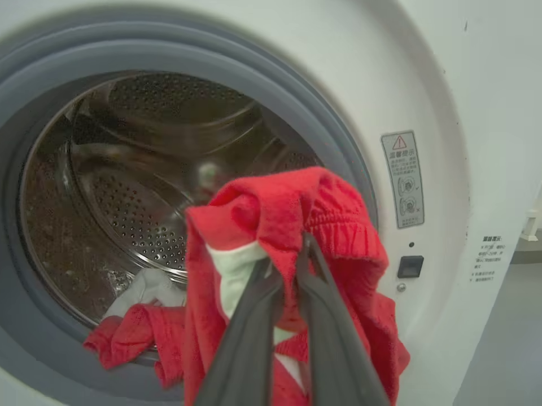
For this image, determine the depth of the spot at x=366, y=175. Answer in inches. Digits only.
8.0
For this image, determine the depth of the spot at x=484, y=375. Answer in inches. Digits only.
25.6
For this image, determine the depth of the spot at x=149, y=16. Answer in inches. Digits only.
6.4
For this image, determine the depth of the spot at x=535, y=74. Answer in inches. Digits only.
7.2
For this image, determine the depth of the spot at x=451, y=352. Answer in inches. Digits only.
10.2
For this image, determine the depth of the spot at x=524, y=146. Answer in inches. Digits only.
7.8
